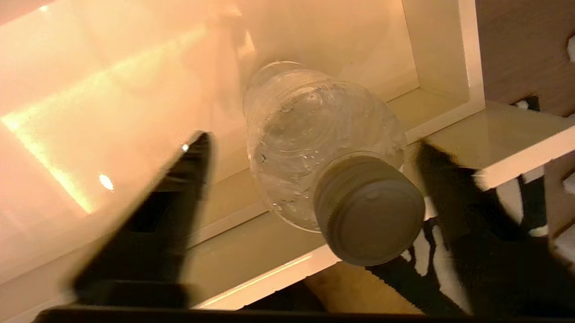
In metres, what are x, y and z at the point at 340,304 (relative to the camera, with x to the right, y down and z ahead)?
(0.142, 0.393, 0.788)

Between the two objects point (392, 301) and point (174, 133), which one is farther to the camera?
point (392, 301)

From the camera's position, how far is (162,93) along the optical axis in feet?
0.779

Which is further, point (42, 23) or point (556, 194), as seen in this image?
point (556, 194)

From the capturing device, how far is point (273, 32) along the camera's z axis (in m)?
0.234

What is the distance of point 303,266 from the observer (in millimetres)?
172

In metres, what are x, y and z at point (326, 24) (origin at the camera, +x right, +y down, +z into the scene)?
(0.031, -0.114, 0.237)

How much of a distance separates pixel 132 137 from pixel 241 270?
0.153 meters

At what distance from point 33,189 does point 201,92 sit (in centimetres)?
16.9

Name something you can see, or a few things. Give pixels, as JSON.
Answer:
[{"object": "bottle", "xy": [315, 143]}]

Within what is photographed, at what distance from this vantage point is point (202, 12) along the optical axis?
21.9 cm

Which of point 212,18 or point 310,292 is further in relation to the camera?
point 310,292

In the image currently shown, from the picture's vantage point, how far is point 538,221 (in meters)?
0.797

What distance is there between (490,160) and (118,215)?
30.1 cm

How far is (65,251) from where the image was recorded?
0.896ft

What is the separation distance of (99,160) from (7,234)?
0.108m

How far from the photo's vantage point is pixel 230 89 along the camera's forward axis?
0.805ft

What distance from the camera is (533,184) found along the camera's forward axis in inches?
29.24
